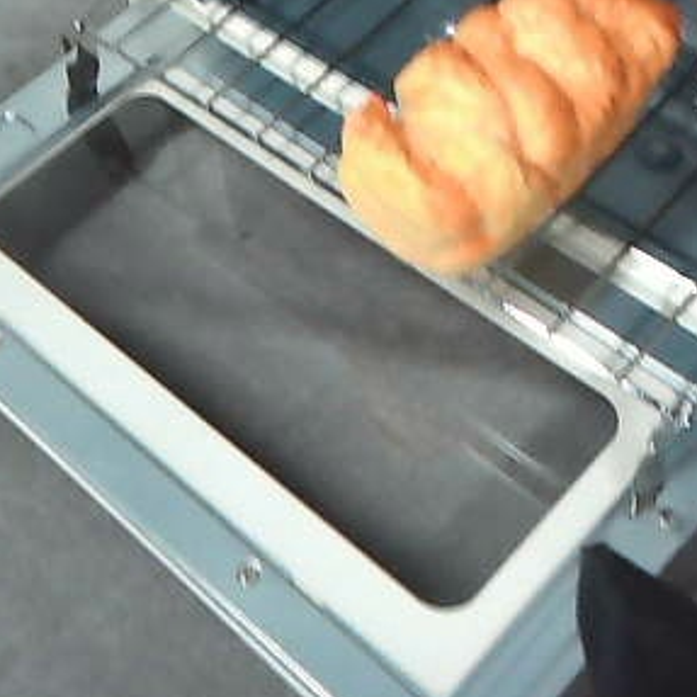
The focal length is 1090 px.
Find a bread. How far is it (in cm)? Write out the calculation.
Position in the image: (518, 105)
Edges: (451, 39), (581, 183)
Span in pixels = √((581 − 451)² + (183 − 39)²) = 194 px
Physical span ≈ 5.5 cm
Depth = focal length × physical span / span in pixels = 1090 × 5.5 / 194 = 30.9 cm
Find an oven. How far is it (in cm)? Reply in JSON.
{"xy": [372, 452], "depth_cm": 37.6}
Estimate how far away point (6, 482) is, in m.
0.385
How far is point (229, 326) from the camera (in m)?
0.409
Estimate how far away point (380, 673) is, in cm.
30.2
